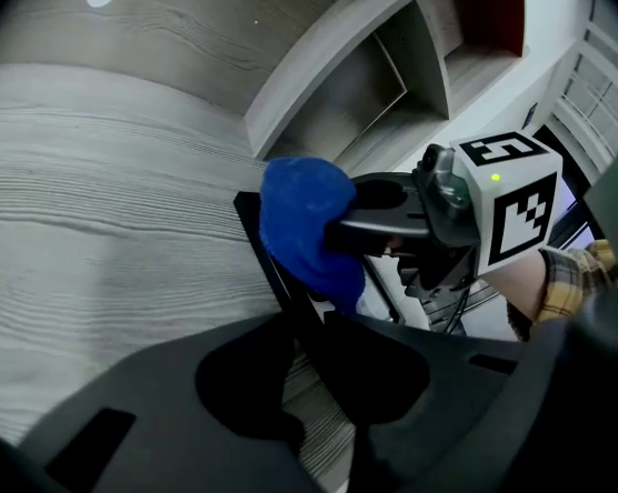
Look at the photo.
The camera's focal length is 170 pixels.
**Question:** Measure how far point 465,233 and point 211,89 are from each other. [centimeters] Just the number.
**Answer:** 34.6

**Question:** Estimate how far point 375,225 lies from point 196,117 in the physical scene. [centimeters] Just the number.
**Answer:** 23.6

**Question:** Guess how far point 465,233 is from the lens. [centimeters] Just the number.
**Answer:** 8.1

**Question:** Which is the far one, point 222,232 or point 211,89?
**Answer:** point 211,89

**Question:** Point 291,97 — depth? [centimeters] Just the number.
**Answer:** 14.3

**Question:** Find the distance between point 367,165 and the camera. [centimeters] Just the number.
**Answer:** 34.5

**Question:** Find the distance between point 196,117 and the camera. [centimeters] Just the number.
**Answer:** 14.8

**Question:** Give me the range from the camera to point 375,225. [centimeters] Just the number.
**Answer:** 10.3

